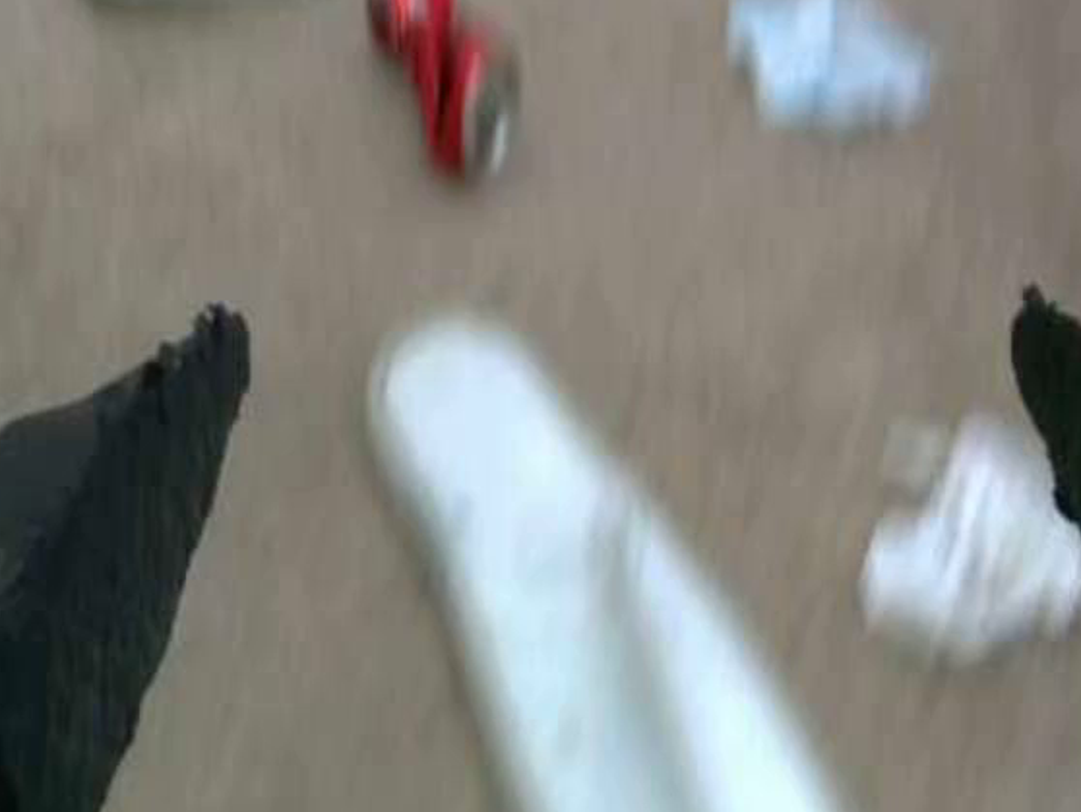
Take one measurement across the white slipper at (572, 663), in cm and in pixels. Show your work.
Real size ~ 10.2 cm
Edges: (475, 699), (728, 607)
Apparent size = sqrt((728 - 475)**2 + (699 - 607)**2) = 269 px
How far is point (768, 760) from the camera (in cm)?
32.9
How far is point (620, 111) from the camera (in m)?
0.583
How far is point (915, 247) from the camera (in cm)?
55.5
